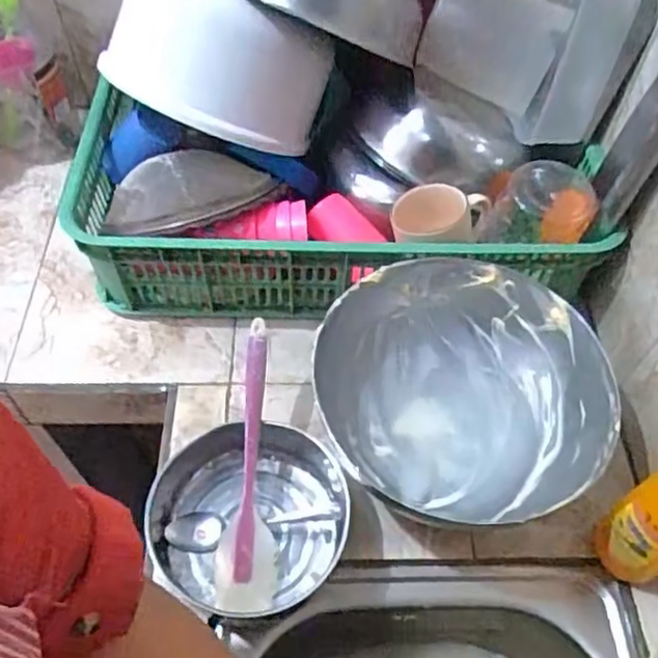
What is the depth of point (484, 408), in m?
0.598
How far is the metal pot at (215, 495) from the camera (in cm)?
63.2
